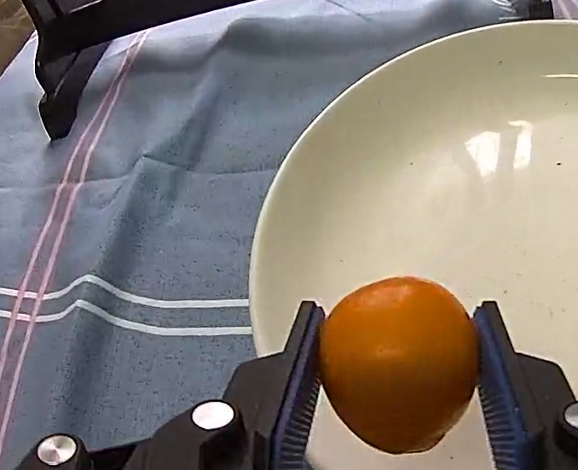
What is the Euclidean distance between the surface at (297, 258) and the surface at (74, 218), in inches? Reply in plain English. The estimated distance from the surface at (74, 218) to the surface at (297, 258) is 6.1 in.
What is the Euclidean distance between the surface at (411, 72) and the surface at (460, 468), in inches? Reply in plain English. The estimated distance from the surface at (460, 468) to the surface at (411, 72) is 7.0 in.
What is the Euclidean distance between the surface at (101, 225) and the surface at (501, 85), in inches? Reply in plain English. The estimated distance from the surface at (501, 85) to the surface at (101, 225) is 8.5 in.
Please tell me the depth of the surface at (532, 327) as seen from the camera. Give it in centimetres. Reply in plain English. The surface at (532, 327) appears at a camera distance of 17.4 cm.
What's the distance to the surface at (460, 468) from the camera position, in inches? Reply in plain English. Relative to the camera, the surface at (460, 468) sits at a depth of 5.9 in.
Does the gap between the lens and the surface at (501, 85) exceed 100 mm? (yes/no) Yes
